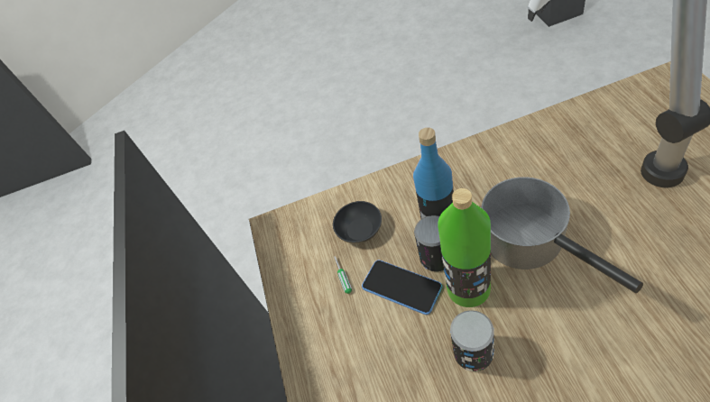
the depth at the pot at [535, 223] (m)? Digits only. 1.098
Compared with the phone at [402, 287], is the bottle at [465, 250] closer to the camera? Yes
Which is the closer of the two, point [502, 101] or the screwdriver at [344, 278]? screwdriver at [344, 278]
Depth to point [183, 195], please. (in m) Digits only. 2.539
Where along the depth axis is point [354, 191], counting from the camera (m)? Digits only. 1.262
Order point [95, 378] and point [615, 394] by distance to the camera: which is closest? point [615, 394]
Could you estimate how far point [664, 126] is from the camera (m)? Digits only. 0.990
